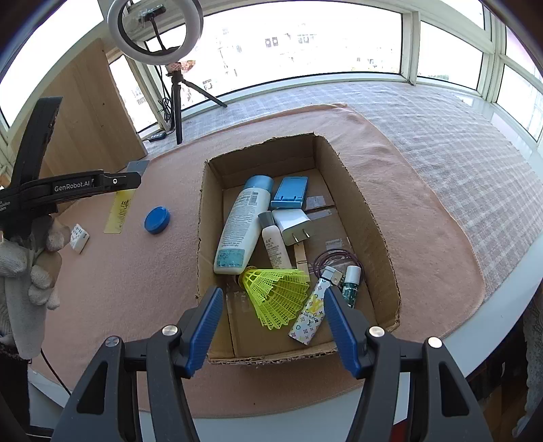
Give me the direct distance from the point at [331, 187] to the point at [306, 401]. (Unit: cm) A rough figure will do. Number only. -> 26
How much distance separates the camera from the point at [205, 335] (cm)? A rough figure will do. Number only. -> 8
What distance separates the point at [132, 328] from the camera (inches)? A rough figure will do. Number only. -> 9
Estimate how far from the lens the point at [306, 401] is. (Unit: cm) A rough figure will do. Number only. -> 16
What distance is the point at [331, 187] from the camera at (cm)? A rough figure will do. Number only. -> 27
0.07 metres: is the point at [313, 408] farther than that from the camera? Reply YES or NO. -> YES
